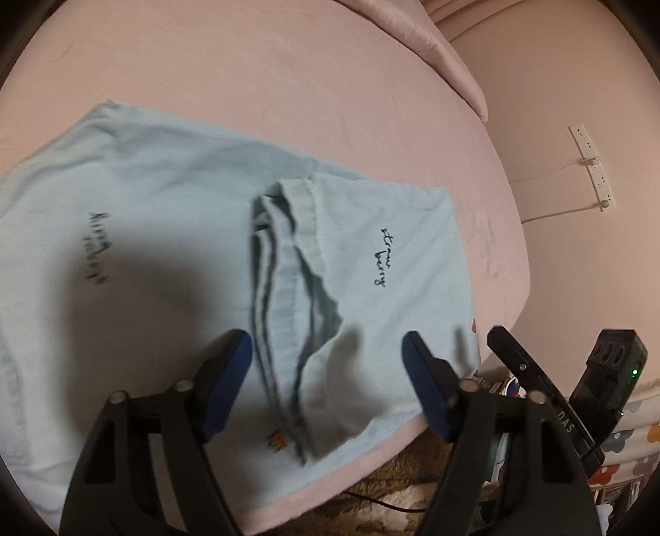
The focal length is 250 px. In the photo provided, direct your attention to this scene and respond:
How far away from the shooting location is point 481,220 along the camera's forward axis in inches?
13.74

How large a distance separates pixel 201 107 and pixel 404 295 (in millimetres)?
185

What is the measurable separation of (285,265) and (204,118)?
4.01 inches

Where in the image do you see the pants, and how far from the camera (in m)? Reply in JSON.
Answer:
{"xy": [164, 230], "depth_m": 0.095}

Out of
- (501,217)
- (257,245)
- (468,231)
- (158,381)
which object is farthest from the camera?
(501,217)

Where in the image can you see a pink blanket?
(412, 29)

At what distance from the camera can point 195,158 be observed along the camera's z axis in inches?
4.23

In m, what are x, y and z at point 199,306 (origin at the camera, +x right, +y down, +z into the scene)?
(-0.057, 0.015, 0.100)

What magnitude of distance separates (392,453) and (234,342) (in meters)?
0.166

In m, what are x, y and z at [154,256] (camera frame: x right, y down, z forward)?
(-0.076, -0.006, 0.090)

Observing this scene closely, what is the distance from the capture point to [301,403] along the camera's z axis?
4.33 inches

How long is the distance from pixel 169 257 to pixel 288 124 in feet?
0.396

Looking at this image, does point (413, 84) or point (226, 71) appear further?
point (413, 84)

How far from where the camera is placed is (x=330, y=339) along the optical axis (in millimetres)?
123

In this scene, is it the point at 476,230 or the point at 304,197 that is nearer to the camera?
the point at 304,197

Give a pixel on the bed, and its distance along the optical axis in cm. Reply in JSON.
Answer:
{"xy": [330, 90], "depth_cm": 19.2}

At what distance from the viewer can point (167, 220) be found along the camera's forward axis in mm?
96

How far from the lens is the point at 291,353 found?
0.115 m

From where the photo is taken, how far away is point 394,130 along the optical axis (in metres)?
0.242

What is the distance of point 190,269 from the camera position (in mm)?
100
